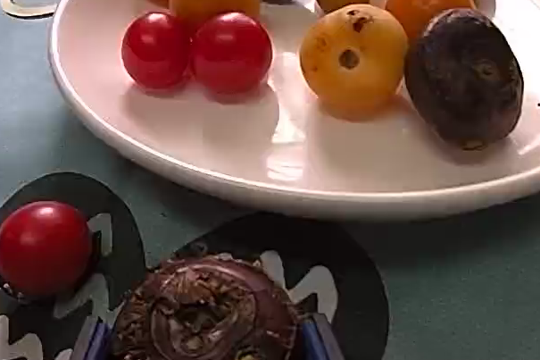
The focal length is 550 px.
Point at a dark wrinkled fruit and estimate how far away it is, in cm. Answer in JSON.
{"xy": [462, 70], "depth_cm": 15.2}
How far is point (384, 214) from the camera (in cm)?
12.8
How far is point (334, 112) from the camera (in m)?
0.191
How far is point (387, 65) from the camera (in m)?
0.170
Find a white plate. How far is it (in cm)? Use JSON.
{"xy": [269, 151], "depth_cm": 18.4}
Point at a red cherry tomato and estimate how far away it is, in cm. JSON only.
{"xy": [228, 46], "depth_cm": 19.0}
